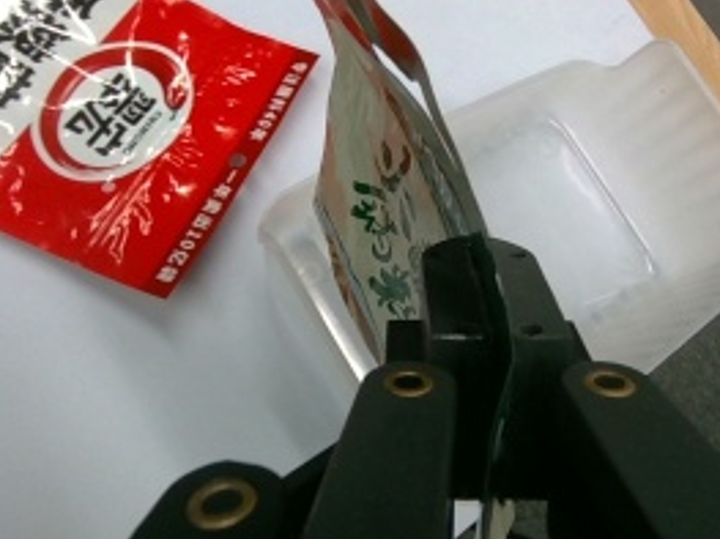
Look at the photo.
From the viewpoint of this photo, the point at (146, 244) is 276 millimeters away.
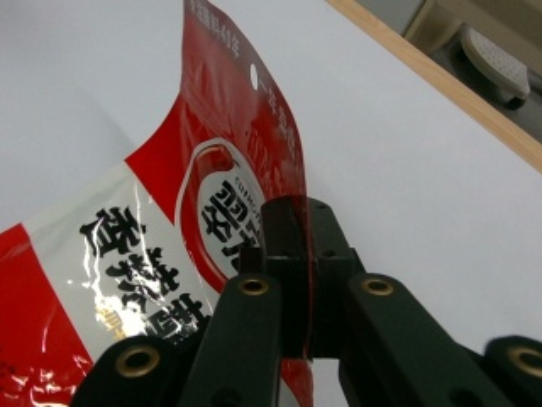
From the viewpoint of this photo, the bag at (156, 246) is 198 millimeters away.
